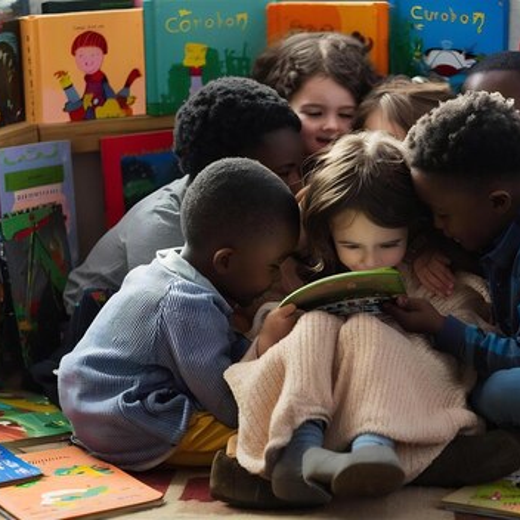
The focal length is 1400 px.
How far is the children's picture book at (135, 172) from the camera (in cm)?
284.6
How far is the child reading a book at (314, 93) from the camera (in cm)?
273.0
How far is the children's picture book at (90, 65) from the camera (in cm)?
278.7
